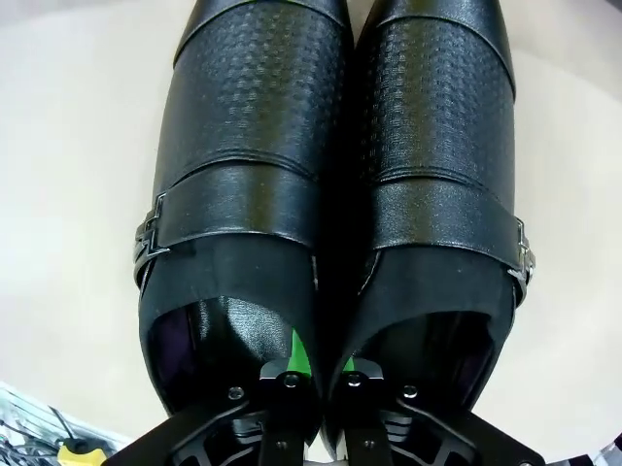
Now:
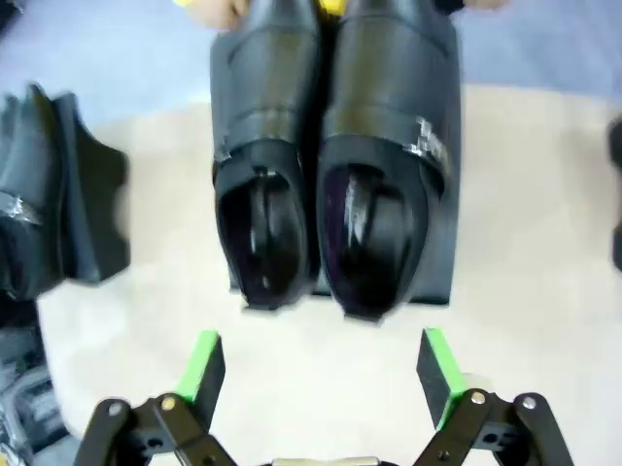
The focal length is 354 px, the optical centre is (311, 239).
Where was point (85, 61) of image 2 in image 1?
out of view
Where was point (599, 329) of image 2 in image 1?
[525, 56]
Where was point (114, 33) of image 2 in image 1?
out of view
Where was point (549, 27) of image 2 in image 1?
out of view
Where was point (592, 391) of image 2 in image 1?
[521, 195]
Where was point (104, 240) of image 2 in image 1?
out of view
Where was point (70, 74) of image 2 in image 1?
out of view
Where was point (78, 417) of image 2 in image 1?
out of view
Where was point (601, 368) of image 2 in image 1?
[537, 145]
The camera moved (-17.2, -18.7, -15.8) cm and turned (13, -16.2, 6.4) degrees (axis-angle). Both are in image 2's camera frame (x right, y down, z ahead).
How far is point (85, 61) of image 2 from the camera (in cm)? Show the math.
Same point in image 1: out of view, so can't triangulate
Estimated depth: about 159.0 cm
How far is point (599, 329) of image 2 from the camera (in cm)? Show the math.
Same point in image 1: (525, 56)
Lens distortion: too large to triangulate
Estimated depth: about 29.6 cm
